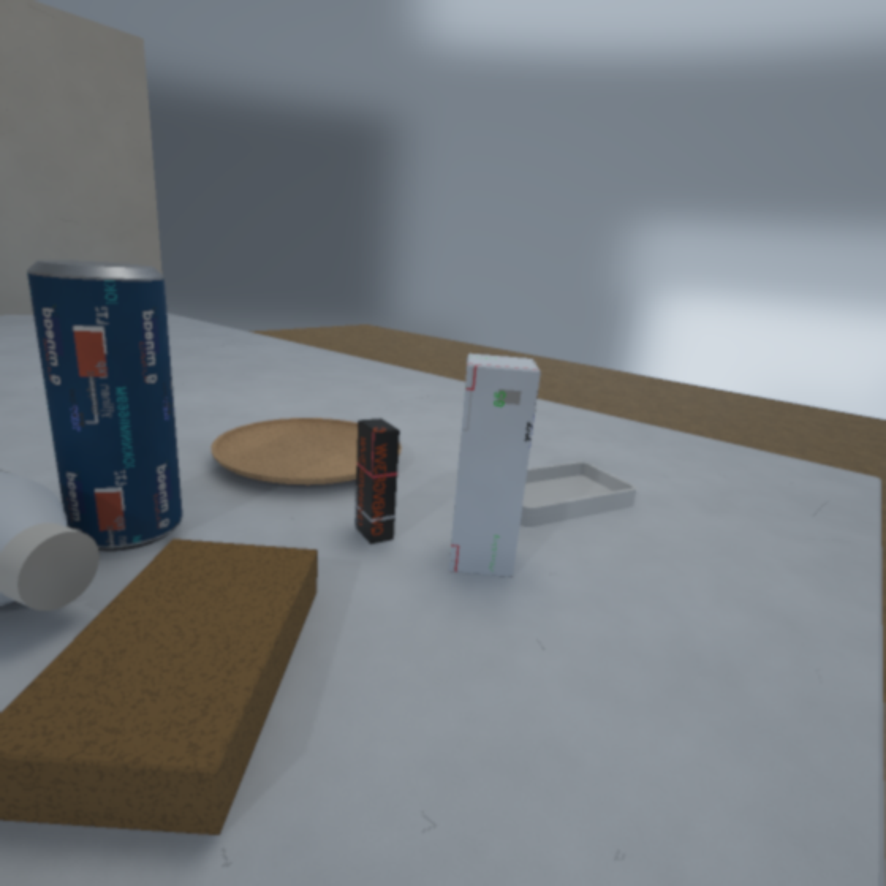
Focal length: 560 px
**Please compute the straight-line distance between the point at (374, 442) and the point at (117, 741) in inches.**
6 in

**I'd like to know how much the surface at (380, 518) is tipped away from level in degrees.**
90 degrees

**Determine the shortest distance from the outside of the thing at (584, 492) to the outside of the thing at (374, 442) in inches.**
3 in

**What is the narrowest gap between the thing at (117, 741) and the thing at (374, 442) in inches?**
2 in

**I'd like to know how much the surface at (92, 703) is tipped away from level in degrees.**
0 degrees

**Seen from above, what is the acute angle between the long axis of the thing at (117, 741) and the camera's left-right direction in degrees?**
89 degrees

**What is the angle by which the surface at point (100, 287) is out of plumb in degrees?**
1 degree

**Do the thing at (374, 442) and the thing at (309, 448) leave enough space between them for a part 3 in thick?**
no

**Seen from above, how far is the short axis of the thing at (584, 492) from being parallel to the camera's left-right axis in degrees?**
60 degrees

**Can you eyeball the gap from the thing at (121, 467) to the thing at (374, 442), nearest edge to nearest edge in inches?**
4 in

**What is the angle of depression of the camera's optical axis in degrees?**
18 degrees

